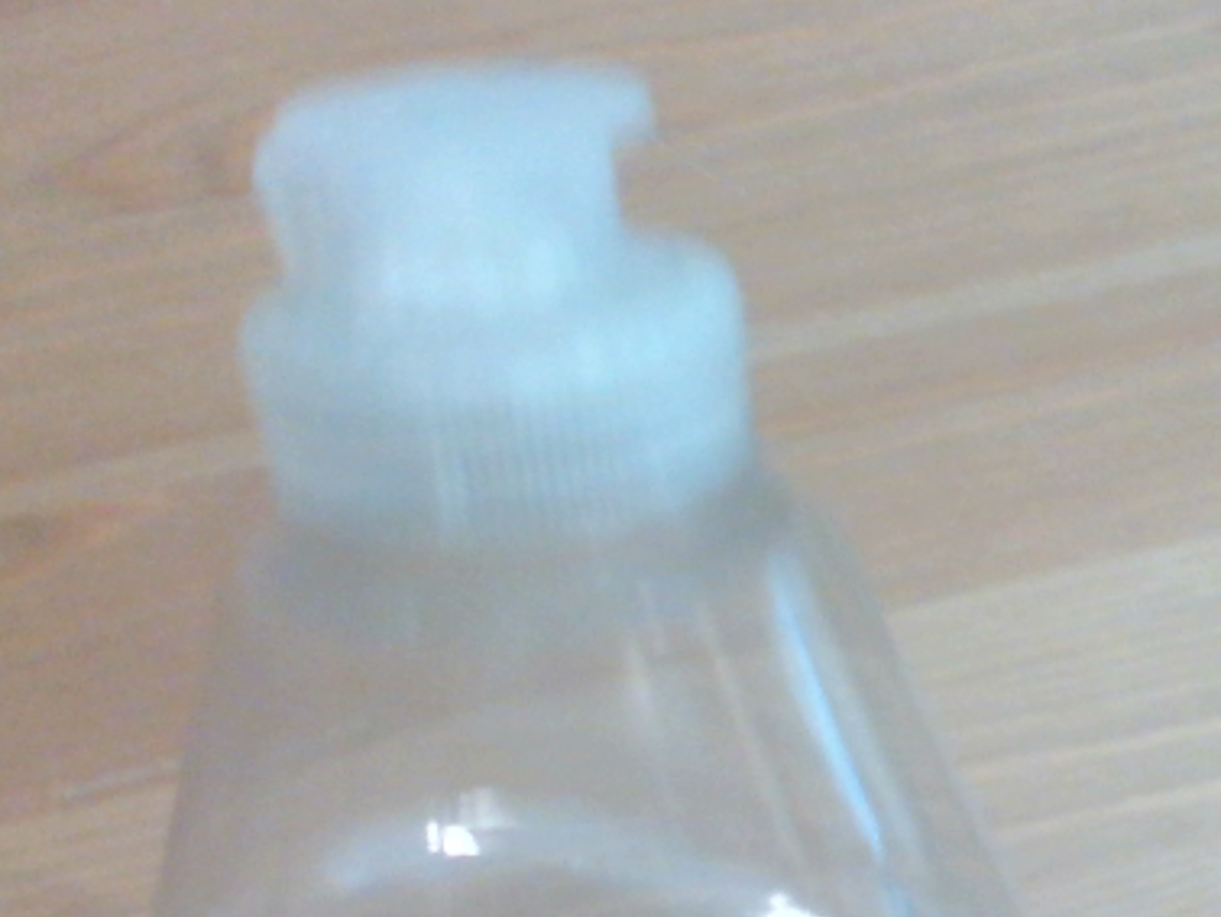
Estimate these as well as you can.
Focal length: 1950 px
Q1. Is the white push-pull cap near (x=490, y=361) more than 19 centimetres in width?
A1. no

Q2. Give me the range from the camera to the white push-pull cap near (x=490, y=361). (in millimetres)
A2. Maybe 310 millimetres.

